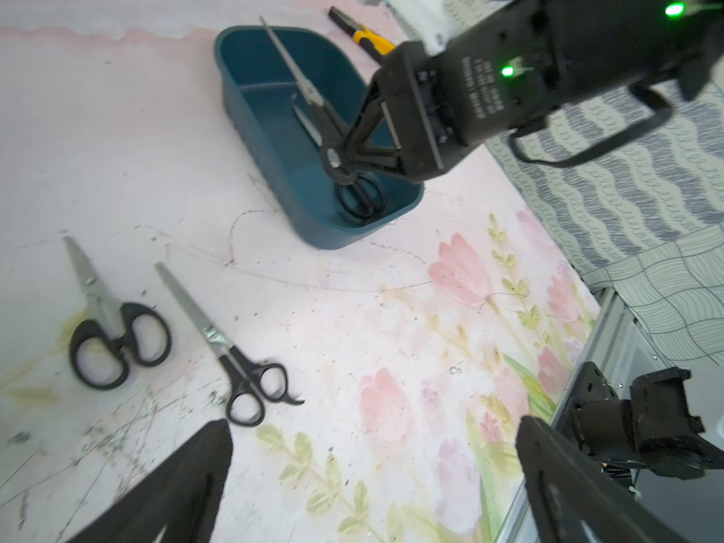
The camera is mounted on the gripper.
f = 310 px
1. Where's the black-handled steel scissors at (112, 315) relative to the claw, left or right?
Left
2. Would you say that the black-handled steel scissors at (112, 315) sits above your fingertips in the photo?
Yes
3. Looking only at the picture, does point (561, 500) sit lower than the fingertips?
Yes
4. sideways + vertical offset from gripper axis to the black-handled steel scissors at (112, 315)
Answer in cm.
20.0 cm left, 5.0 cm down
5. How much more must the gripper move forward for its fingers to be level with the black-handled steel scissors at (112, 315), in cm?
12.9 cm
